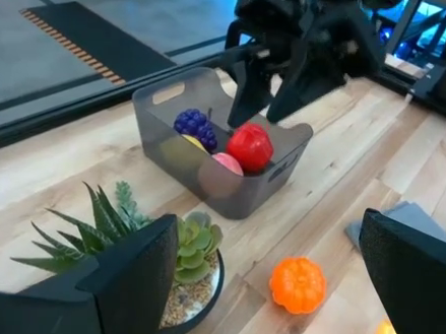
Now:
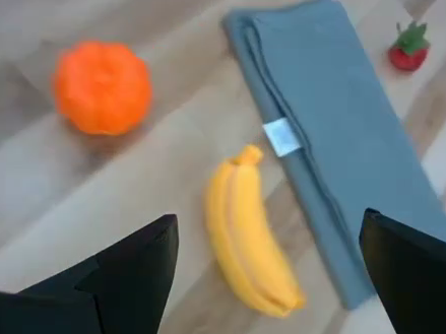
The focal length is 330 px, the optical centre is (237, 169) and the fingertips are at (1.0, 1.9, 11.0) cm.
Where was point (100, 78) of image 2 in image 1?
[300, 279]
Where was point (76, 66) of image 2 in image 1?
[286, 273]
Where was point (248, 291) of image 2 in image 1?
out of view
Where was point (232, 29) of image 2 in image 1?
[352, 233]
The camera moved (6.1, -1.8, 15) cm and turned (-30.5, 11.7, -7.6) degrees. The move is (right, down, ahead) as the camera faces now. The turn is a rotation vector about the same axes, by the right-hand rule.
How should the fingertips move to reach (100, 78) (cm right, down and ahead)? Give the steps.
Match in image 1: (300, 279)
Lens distortion: small
Without the rotation = (300, 279) rotated by (30.5, -11.7, 7.6) degrees = (227, 101)
Disparity in x = 227 − 100 = 127 px
Pixels from centre = 227 − 237 = -10 px
Depth = (focal length × move right − pixels from centre × move ahead) / disparity = (330 × 6.1 − (-10) × 15) / 127 = (2013 − (-150)) / 127 = 2163 / 127 = 17.0 cm
Right of the camera = (x − centre x) × depth / focal length = (100 − 237) × 17.0 / 330 = -7.1 cm
Down from the camera = (y − centre y) × depth / focal length = (78 − 169) × 17.0 / 330 = -4.7 cm
Offset = (right, down, depth) − fingertips = (-7.1, -4.7, 17.0) − (1.0, 1.9, 11.0) = (-8.1, -6.6, 6.0) cm
If I closed now, would that point be between the fingertips? no
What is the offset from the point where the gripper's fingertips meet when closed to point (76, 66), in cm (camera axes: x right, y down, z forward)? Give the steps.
Match in image 1: (286, 273)
Lens distortion: small
Without the rotation = (286, 273) rotated by (30.5, -11.7, 7.6) degrees = (214, 93)
Disparity in x = 214 − 76 = 138 px
Pixels from centre = 214 − 237 = -23 px
Depth = (focal length × move right − pixels from centre × move ahead) / disparity = (330 × 6.1 − (-23) × 15) / 138 = (2013 − (-345)) / 138 = 2358 / 138 = 17.1 cm
Right of the camera = (x − centre x) × depth / focal length = (76 − 237) × 17.1 / 330 = -8.3 cm
Down from the camera = (y − centre y) × depth / focal length = (66 − 169) × 17.1 / 330 = -5.3 cm
Offset = (right, down, depth) − fingertips = (-8.3, -5.3, 17.1) − (1.0, 1.9, 11.0) = (-9.3, -7.2, 6.1) cm
If I closed now, would that point be between the fingertips? no
